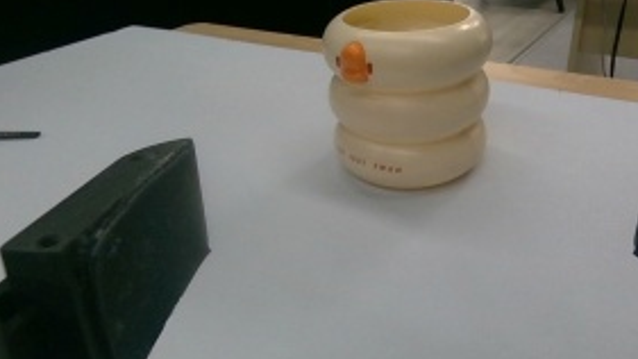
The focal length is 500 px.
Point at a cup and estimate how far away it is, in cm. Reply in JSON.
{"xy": [407, 92], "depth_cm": 27.4}
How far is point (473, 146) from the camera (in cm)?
31.1
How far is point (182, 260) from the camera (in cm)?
8.6
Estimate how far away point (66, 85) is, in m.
0.509
